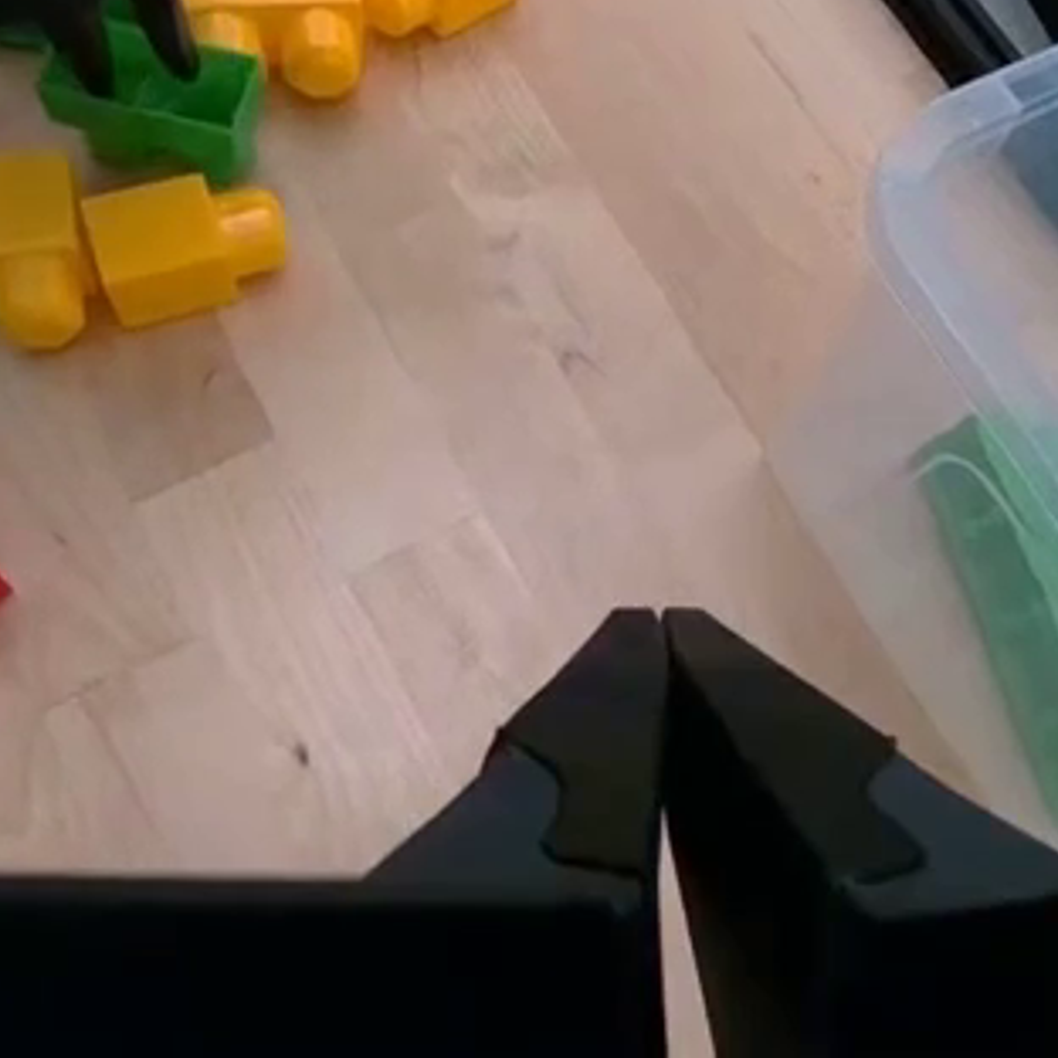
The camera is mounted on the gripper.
Determine the physical width of the smaller yellow block located at (184, 239).
4.0 cm
Quick question, how long is the smaller yellow block located at (184, 239)?
5.8 cm
The smaller yellow block located at (184, 239) is how far from the camera?
33.3 cm
